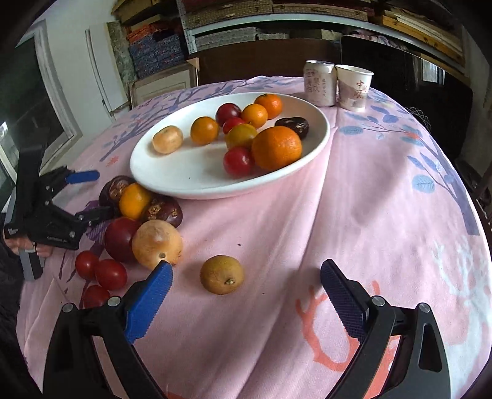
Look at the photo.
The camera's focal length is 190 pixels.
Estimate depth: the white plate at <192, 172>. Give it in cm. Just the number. 20.6
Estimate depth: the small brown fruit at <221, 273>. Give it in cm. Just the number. 11.1
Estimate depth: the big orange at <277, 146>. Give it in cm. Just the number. 15.0
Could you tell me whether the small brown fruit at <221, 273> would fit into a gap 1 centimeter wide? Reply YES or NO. NO
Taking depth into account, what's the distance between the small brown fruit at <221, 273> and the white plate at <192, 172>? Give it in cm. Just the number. 13.4
